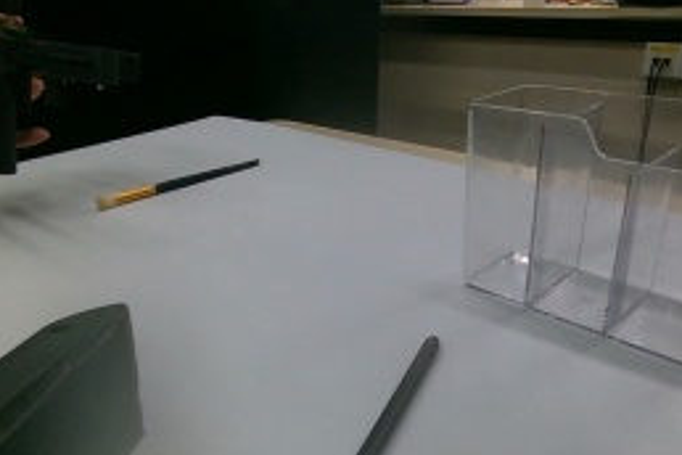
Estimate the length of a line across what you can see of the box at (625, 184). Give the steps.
True size ≈ 11.5 cm
Edge pixels: (610, 336), (634, 97)
Size in pixels = √((634 − 610)² + (336 − 97)²) = 240 px
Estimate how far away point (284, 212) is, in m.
0.44
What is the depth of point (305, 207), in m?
0.45
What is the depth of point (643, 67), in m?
1.37
